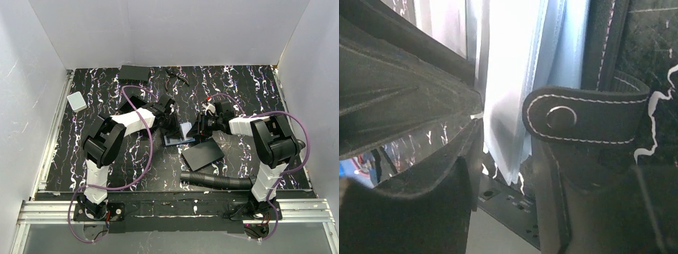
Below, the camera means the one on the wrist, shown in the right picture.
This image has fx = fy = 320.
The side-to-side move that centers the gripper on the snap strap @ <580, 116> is 0.024m to the right.
